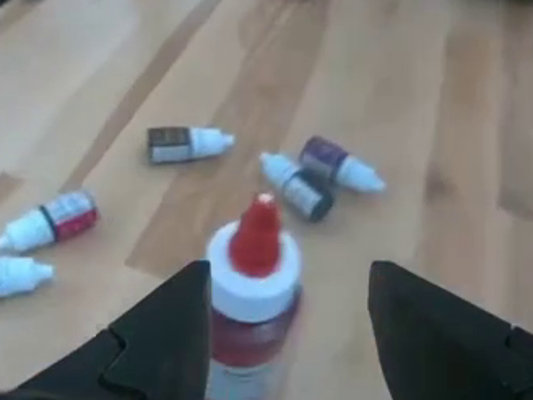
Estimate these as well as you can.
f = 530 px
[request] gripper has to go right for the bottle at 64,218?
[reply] No.
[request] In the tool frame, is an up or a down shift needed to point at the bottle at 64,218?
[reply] Down.
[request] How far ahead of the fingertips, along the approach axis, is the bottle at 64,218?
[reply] 5.2 in.
